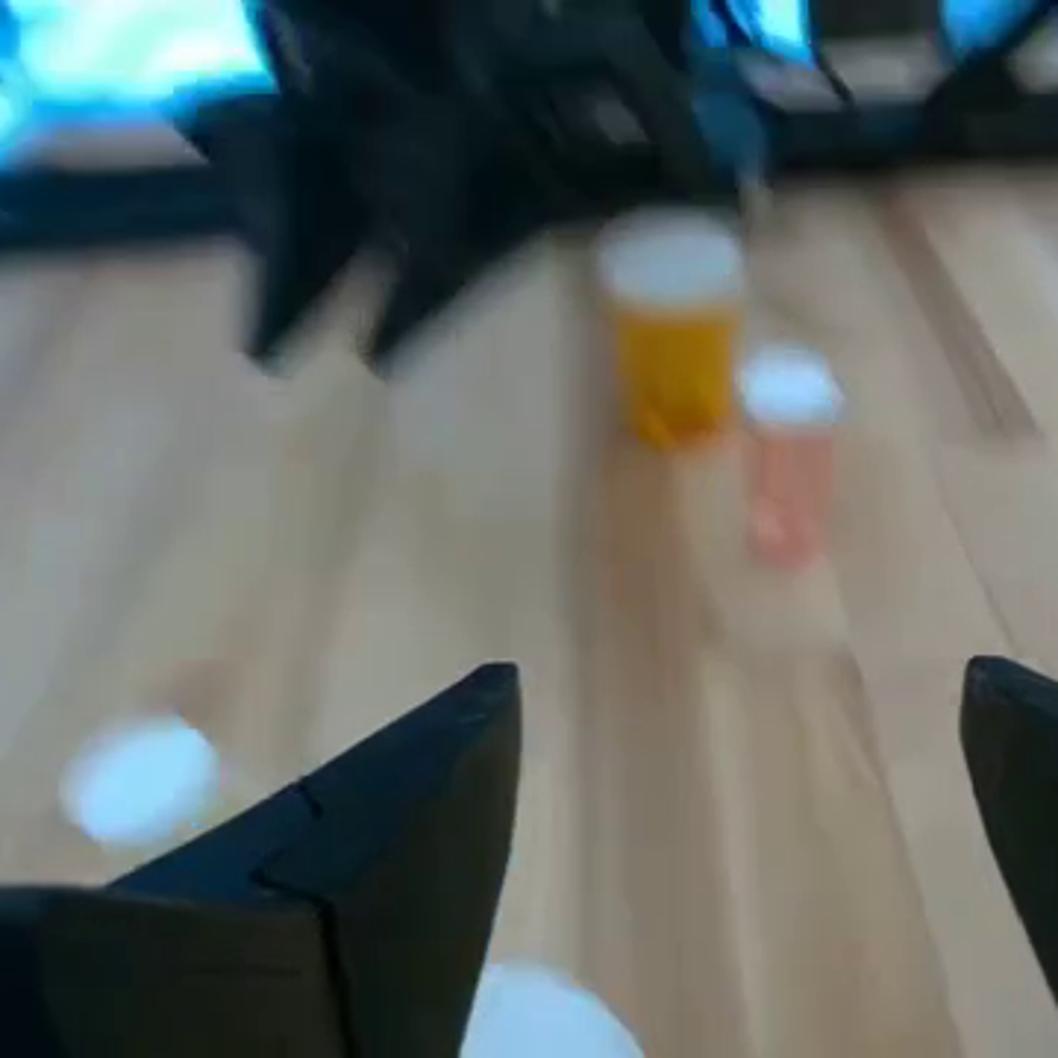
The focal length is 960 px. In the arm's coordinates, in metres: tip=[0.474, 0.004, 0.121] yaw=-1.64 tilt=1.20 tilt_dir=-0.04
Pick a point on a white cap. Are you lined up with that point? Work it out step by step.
White cap: at (551, 1015)
Where the gripper would land if lowered vertically: below the picture
Gap right in the picture: about -0.030 m
Gap up in the picture: about -0.010 m, after correcting for the viewing angle (in raw pixels, the point is above the landing spot)
Picture right, in the arm's axes = (cos(yaw), sin(yaw)) = (cos(-1.64), sin(-1.64)) = (-0.069, -0.998)
Picture up, in the arm's axes = (-sin(yaw), cos(yaw)) = (0.998, -0.069)
Move = gap right * picture right + gap up * picture up = -0.030 * (-0.069, -0.998) + (-0.010) * (0.998, -0.069) = (-0.008, 0.031) m
Goal = tip + move = (0.474, 0.004) + (-0.008, 0.031) = (0.466, 0.035) m
Length of the move = sqrt((-0.008)^2 + 0.031^2) = 0.032 m
Lined up (within 0.02 m)? 0.032 >= 0.02, so no
